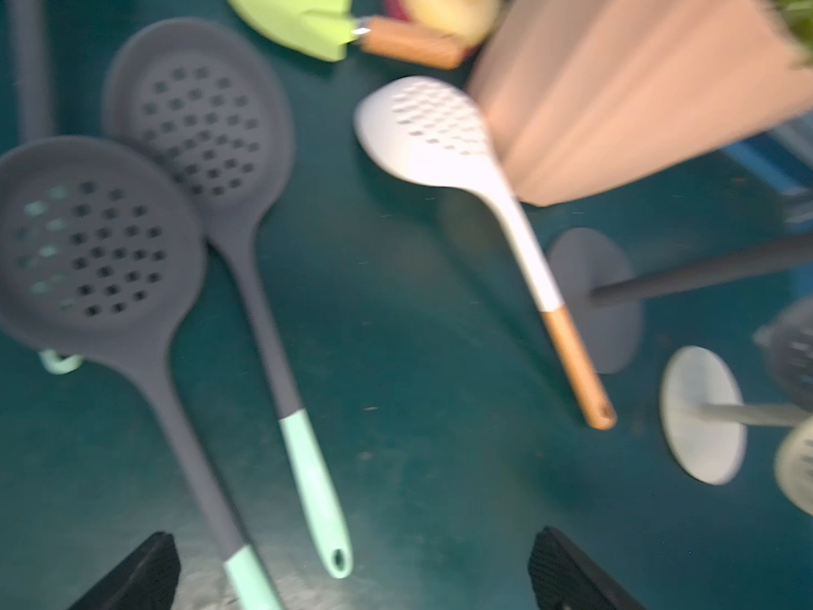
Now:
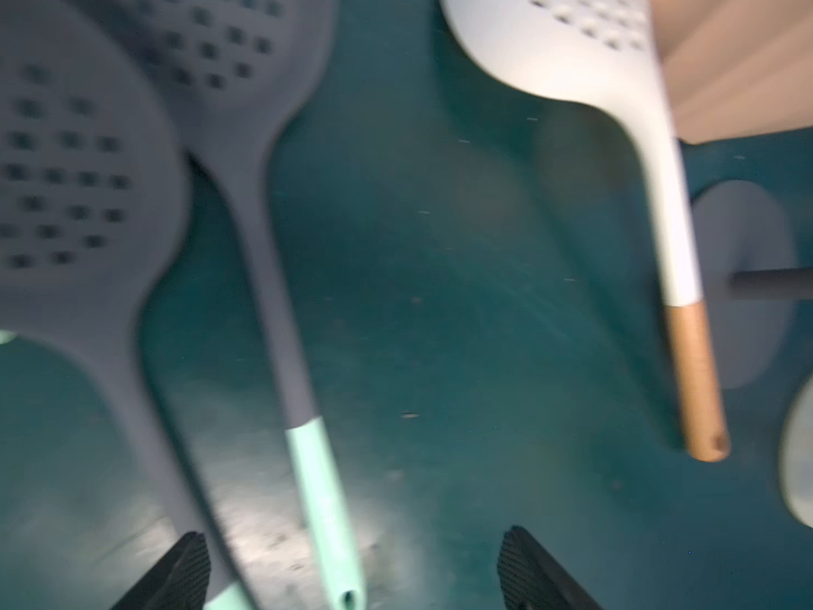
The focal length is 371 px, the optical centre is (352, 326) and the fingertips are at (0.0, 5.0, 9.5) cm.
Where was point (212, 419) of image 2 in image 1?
[225, 418]
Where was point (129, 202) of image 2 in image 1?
[164, 268]
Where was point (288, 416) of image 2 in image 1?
[280, 409]
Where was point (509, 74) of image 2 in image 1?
[405, 174]
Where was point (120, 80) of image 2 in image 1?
[162, 194]
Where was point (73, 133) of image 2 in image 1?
[133, 226]
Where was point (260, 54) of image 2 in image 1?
[246, 172]
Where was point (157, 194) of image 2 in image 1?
[182, 261]
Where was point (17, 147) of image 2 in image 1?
[100, 237]
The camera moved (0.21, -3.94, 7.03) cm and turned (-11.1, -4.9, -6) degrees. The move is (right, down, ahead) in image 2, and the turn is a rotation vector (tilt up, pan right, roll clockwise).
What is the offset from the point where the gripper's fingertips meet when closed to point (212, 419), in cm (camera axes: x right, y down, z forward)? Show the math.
In image 1: (225, 418)
Lens distortion: small
Corrected for the turn = (225, 418) rotated by (11.1, 4.9, 6) degrees = (257, 332)
Shift in y = 332 - 419 = -87 px
Pixels from centre = 332 - 326 = 6 px
Depth = (focal length * move down - pixels from centre * move ahead) / shift = (371 * (-3.94) - 6 * 7.03) / (-87) = (-1461.74 - 42.18) / (-87) = -1503.92 / (-87) = 17.3 cm
Right of the camera: about -6.5 cm
Down from the camera: about 4.0 cm
From the fingertips = (right, down, depth) - fingertips = (-6.5, 4.0, 17.3) - (0.0, 5.0, 9.5) = (-6.5, -1.0, 7.8) cm
Would closing now pinch that exact spot? no
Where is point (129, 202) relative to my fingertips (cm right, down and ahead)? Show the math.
In image 1: (164, 268)
Lens distortion: small
Corrected for the turn = (164, 268) rotated by (11.1, 4.9, 6) degrees = (204, 177)
Shift in x = 204 - 129 = 75 px
Pixels from centre = 204 - 352 = -148 px
Depth = (focal length * move right - pixels from centre * move ahead) / shift = (371 * 0.21 - (-148) * 7.03) / 75 = (77.91 - (-1040.44)) / 75 = 1118.35 / 75 = 14.9 cm
Right of the camera: about -8.9 cm
Down from the camera: about -4.7 cm
From the fingertips = (right, down, depth) - fingertips = (-8.9, -4.7, 14.9) - (0.0, 5.0, 9.5) = (-8.9, -9.7, 5.4) cm
Would closing now pinch that exact spot? no
